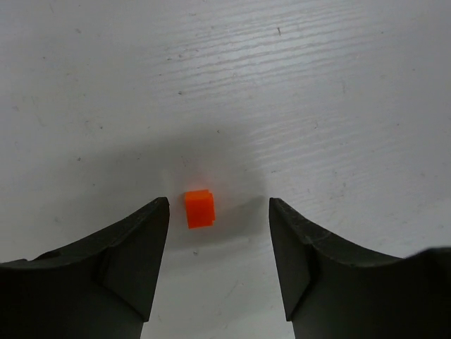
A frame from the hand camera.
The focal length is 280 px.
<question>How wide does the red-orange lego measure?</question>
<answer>0.6 inches.</answer>
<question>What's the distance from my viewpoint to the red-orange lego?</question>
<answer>5.6 inches.</answer>
